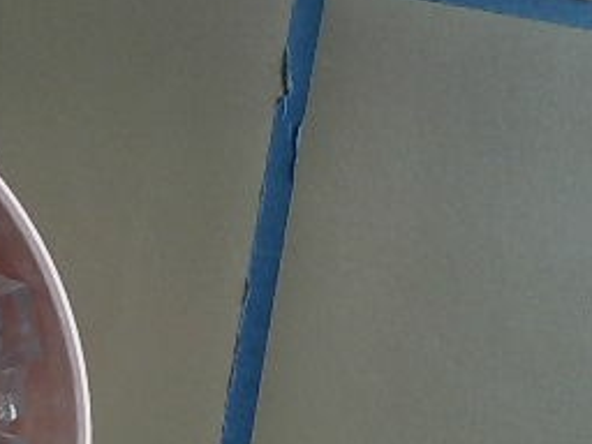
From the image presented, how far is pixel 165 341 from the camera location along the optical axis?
1.163 ft

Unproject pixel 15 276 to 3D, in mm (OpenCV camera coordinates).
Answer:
(-80, 15, 299)

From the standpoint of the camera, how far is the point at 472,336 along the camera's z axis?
367 millimetres

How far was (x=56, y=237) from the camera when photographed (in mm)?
352

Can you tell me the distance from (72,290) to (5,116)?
61mm

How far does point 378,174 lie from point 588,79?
0.256ft

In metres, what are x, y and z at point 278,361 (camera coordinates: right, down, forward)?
(-0.006, 0.047, 0.359)

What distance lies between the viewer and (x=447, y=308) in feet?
1.203

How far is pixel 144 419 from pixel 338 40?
142 millimetres

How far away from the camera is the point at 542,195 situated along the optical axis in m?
0.372

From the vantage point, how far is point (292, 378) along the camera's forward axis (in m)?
0.360

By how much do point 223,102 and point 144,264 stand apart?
0.060 metres

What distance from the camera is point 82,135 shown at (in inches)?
13.95

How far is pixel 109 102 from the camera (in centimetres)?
35.6

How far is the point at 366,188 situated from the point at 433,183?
0.90 inches

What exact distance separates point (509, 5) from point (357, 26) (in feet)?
0.170

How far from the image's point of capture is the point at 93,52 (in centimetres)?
35.6

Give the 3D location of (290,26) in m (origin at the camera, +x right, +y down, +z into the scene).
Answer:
(-0.002, -0.064, 0.364)
